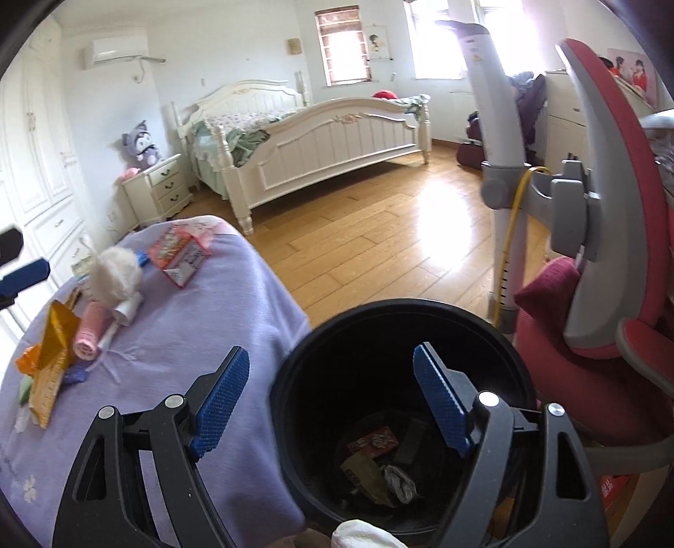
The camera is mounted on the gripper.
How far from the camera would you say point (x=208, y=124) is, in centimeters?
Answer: 240.6 centimeters.
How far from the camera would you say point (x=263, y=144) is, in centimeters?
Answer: 134.9 centimeters.
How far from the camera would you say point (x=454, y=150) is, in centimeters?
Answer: 258.9 centimeters.
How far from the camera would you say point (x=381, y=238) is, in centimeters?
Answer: 127.4 centimeters.
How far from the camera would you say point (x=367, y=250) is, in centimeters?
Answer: 121.4 centimeters.
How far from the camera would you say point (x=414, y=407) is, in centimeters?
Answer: 41.2 centimeters.
